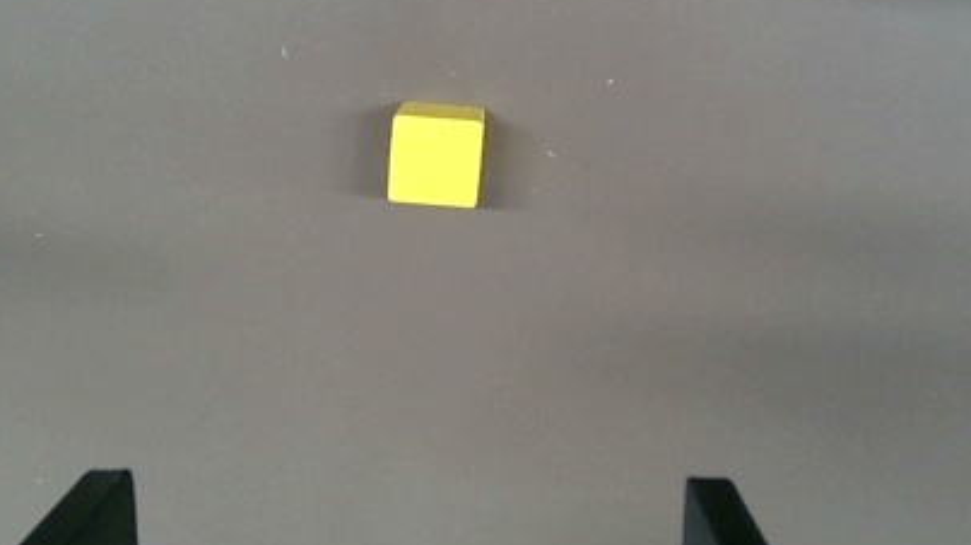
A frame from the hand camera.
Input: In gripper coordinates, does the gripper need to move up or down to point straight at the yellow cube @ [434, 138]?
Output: Up.
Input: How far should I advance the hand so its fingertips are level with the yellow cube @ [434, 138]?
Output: ~352 millimetres.
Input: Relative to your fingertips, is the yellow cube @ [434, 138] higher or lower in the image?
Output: Higher.
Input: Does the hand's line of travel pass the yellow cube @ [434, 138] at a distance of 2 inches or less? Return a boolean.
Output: True
